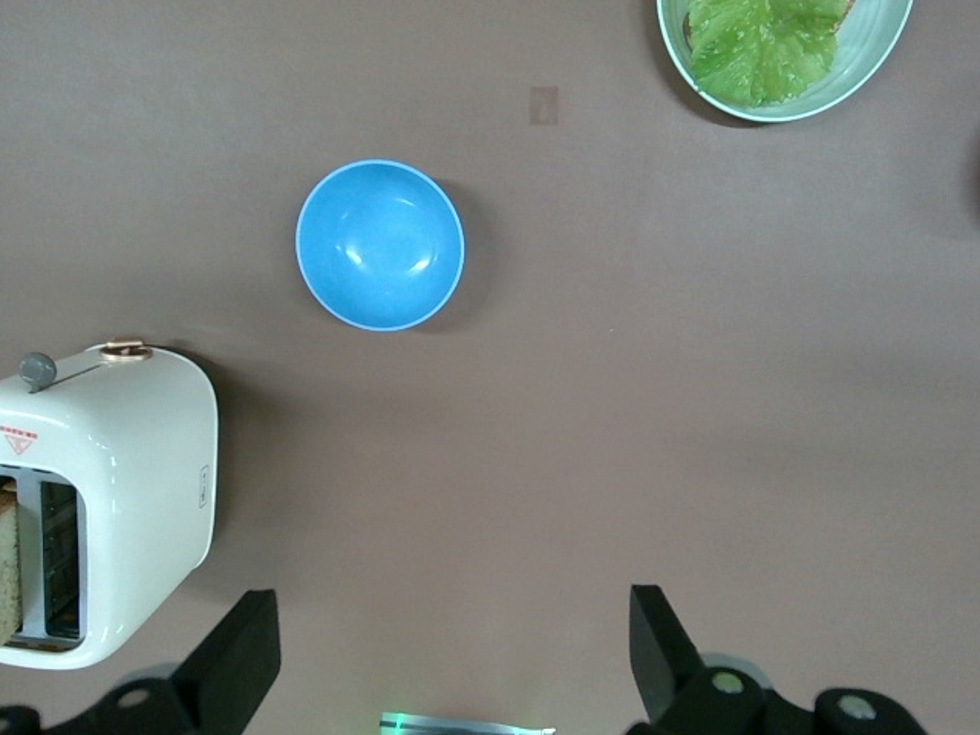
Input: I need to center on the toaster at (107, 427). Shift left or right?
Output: left
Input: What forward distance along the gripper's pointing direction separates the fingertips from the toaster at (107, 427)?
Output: about 25.0 cm
